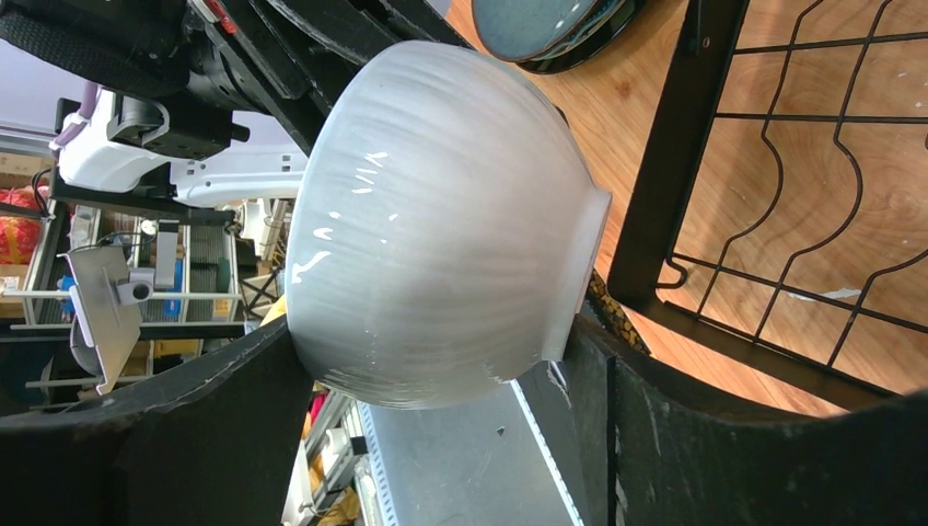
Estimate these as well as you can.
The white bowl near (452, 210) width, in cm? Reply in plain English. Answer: The white bowl near (452, 210) is roughly 7.0cm across.
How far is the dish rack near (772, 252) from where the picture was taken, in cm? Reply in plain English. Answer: The dish rack near (772, 252) is at a depth of 27.9cm.
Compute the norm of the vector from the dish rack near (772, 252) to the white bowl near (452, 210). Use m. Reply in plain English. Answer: The 3D distance between the dish rack near (772, 252) and the white bowl near (452, 210) comes to 0.259m.
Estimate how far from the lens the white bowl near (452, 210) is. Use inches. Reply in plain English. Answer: From the viewpoint of this photo, the white bowl near (452, 210) is 4.0in away.
